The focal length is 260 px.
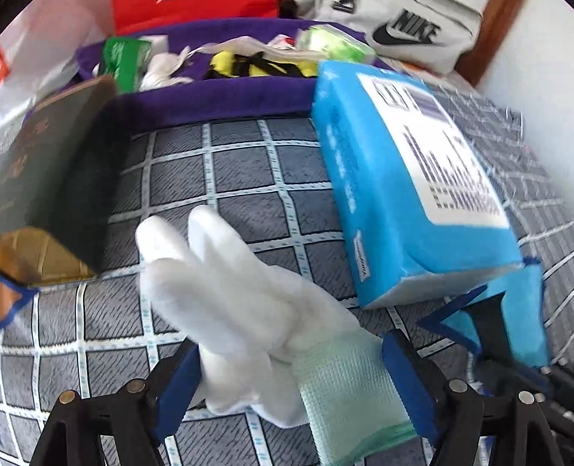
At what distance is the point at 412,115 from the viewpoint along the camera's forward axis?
0.423 feet

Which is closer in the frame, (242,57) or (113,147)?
(113,147)

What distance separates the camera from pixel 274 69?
182 mm

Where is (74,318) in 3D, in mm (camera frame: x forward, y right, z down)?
(105, -118, 43)

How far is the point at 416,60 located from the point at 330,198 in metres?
0.368

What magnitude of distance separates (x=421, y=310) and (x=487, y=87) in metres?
0.668

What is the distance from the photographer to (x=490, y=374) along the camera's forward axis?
10.4 centimetres

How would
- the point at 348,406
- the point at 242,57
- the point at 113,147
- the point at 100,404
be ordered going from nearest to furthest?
the point at 100,404, the point at 348,406, the point at 113,147, the point at 242,57

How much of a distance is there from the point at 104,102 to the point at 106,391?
162 millimetres

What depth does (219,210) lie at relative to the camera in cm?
14.8

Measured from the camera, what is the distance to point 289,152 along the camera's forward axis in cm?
17.8

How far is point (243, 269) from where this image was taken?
4.26 inches

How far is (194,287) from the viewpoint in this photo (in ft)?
0.244

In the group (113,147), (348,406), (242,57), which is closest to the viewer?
(348,406)

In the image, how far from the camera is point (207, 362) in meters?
0.088

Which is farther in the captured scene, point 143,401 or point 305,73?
point 305,73

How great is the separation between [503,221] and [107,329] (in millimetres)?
214

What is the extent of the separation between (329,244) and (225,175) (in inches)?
3.07

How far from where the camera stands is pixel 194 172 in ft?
0.529

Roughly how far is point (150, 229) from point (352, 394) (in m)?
0.111

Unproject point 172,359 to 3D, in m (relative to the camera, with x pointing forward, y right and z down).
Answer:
(0.081, -0.042, 0.044)

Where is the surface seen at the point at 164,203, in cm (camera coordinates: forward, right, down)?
(14.8, -7.4, -1.9)

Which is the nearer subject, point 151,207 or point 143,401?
point 143,401
